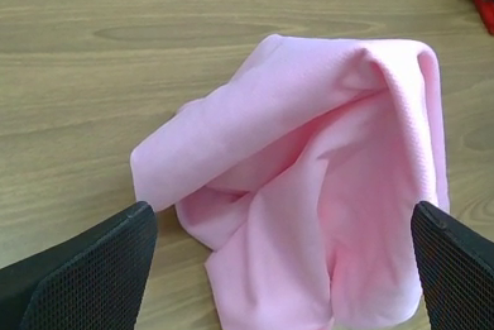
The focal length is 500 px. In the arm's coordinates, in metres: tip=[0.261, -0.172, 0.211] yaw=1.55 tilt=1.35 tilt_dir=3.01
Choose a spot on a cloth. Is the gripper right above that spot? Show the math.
Cloth: pixel (300, 168)
Going straight down, the gripper lands at: (148, 304)
Gap right in the image ≈ 0.037 m
Gap up in the image ≈ 0.046 m
Image right, in the arm's axes = (cos(yaw), sin(yaw)) = (cos(1.55), sin(1.55)) = (0.021, 1.000)
Image up, in the arm's axes = (-sin(yaw), cos(yaw)) = (-1.000, 0.021)
Move = gap right · image right + gap up · image up = 0.037 · (0.021, 1.000) + 0.046 · (-1.000, 0.021) = (-0.045, 0.038) m
New position = tip + move = (0.261, -0.172) + (-0.045, 0.038) = (0.216, -0.134) m
Distance to move = √((-0.045)² + 0.038²) = 0.059 m
Lined up (within 0.02 m)? 0.059 ≥ 0.02, so no
